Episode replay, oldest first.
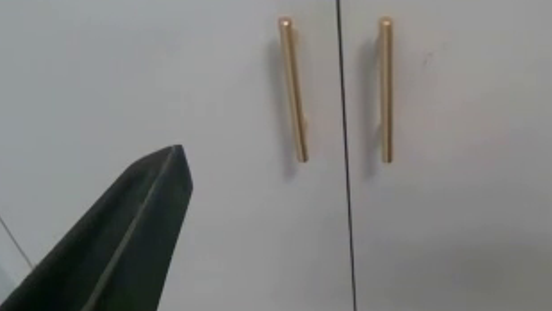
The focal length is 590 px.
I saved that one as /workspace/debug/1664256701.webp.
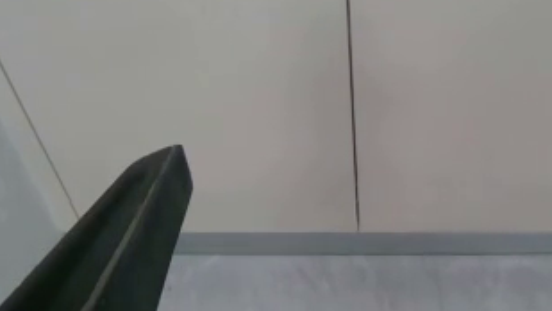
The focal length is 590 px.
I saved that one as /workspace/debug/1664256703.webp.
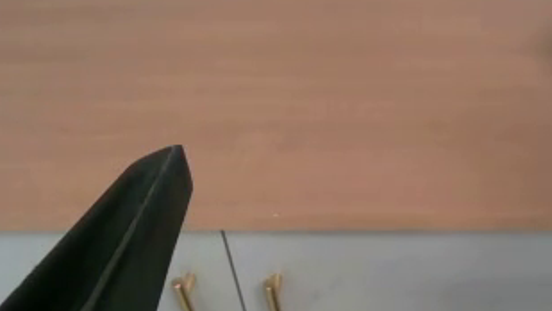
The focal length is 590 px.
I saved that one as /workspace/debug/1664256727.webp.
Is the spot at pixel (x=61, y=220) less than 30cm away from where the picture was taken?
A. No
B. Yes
A
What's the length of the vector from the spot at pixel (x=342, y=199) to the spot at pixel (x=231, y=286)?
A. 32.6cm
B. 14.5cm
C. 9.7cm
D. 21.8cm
B
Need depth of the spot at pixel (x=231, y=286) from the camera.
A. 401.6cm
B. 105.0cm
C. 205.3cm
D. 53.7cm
D
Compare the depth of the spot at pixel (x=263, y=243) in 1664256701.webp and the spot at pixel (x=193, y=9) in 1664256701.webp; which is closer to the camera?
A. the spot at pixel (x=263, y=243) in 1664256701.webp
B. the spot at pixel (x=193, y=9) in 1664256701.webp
B
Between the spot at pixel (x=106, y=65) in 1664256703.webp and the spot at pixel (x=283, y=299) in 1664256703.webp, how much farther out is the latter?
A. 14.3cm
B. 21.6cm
B
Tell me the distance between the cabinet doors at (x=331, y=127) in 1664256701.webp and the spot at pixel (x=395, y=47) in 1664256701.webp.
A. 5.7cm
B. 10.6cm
B
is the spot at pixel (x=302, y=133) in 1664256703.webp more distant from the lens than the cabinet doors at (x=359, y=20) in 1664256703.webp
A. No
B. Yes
B
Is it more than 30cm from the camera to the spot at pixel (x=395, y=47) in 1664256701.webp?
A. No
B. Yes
B
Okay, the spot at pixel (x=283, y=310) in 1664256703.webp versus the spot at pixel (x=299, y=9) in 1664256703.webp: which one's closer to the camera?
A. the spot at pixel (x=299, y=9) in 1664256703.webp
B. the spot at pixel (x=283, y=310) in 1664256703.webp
A
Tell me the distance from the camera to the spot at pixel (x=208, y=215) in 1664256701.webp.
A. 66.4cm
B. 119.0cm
A
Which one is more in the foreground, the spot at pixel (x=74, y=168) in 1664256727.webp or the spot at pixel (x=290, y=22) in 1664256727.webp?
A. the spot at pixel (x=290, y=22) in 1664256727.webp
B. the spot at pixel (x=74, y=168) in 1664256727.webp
B
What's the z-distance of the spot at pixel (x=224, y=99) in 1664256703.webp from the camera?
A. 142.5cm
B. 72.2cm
B
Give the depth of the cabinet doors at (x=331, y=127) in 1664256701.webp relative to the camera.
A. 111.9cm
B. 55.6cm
B
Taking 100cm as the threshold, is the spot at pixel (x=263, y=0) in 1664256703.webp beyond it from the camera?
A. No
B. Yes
A
